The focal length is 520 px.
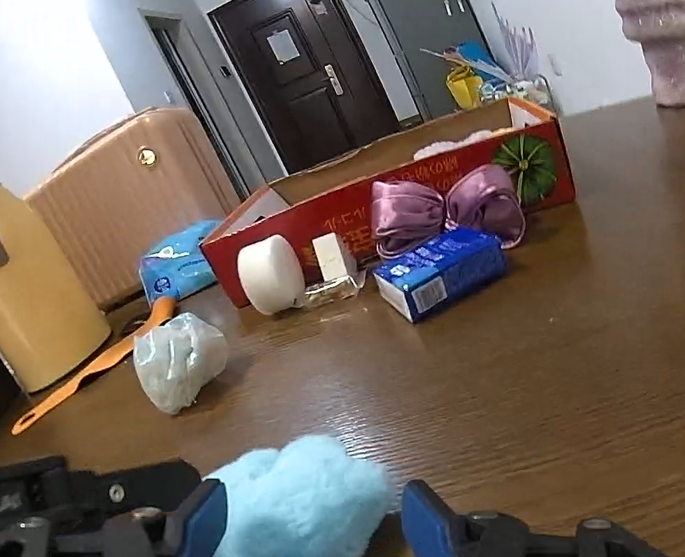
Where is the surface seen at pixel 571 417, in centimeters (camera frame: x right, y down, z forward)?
(9.5, 5.4, 19.4)

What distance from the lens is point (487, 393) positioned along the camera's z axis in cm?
23.0

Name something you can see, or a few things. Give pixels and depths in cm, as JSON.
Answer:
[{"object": "brown wooden table", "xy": [628, 353], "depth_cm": 21.2}, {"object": "fluffy light-blue plush toy", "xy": [296, 528], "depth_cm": 13.0}]

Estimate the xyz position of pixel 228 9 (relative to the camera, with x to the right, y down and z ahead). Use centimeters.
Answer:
(-103.6, -265.2, 447.6)

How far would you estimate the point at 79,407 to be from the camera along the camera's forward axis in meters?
0.441

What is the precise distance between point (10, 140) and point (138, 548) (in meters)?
3.604

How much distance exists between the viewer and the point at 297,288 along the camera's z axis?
0.415m

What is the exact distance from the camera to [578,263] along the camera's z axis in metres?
0.305

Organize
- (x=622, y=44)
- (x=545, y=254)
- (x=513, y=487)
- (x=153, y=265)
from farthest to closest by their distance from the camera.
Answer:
(x=622, y=44) > (x=153, y=265) > (x=545, y=254) > (x=513, y=487)

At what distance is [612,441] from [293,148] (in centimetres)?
502.2

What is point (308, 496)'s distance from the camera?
0.137m

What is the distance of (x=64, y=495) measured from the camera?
0.122 meters

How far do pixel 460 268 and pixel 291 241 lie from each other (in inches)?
6.81

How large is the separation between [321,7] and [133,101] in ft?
8.007

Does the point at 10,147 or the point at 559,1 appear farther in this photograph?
the point at 10,147

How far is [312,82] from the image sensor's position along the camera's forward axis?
4.715 meters

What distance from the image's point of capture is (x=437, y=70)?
116.71 inches

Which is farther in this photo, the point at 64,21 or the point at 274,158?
the point at 274,158
